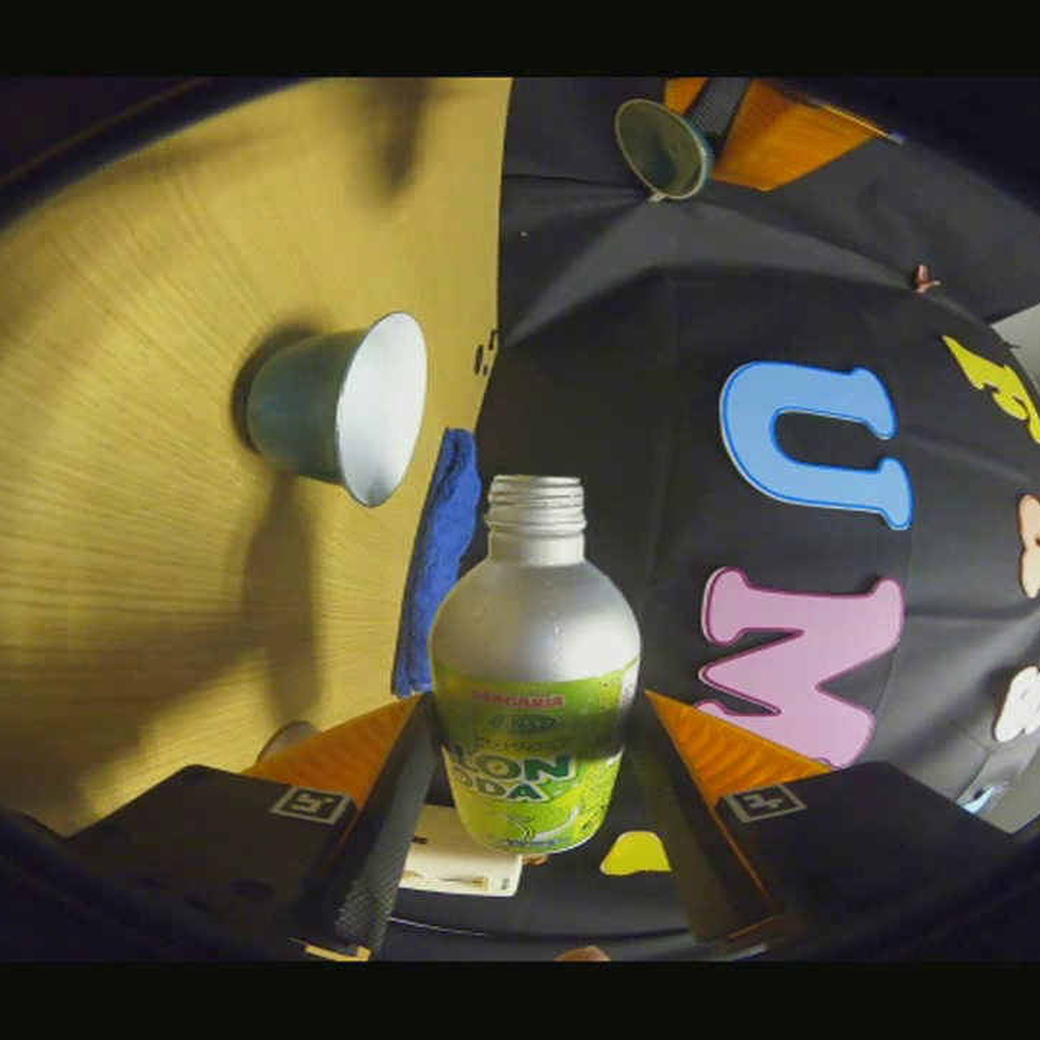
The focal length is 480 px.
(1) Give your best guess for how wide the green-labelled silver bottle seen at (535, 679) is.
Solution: 2.2 in
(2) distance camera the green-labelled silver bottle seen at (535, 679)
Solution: 4.5 in
